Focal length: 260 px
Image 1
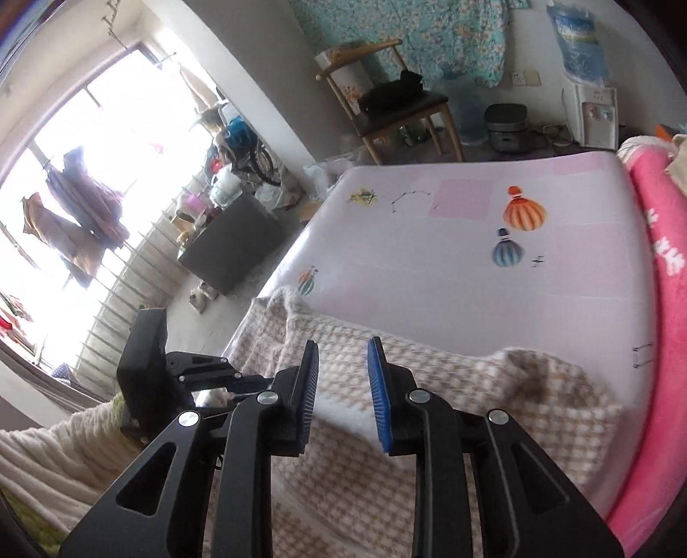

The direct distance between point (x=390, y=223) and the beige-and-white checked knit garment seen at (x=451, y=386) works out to 277 mm.
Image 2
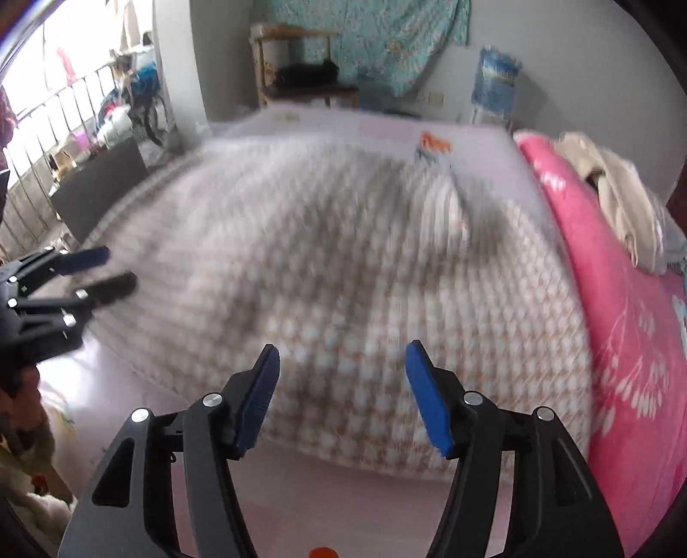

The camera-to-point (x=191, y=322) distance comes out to 155 mm.
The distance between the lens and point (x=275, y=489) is 113 mm.
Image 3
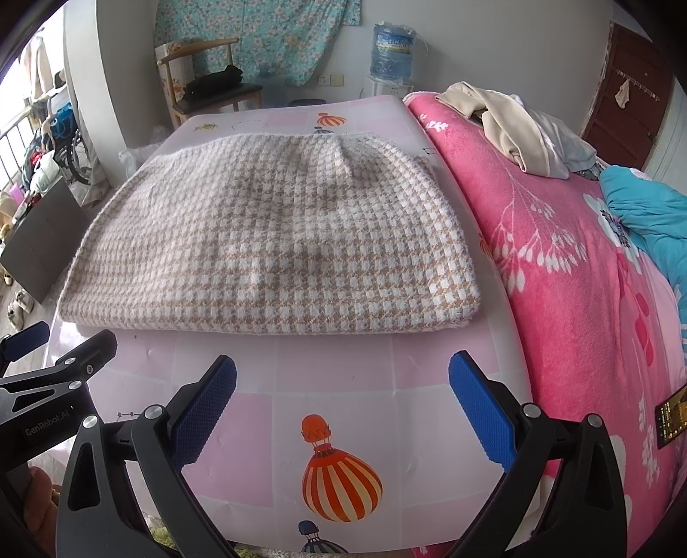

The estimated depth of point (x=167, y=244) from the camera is 224 mm.
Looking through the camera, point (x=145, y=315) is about 193 mm away.
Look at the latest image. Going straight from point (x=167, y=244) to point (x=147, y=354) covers 112 mm.
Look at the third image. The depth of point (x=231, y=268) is 209 mm.
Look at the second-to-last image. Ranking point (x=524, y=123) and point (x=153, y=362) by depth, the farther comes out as point (x=524, y=123).
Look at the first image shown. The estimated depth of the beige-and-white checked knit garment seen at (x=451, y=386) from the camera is 191 mm.
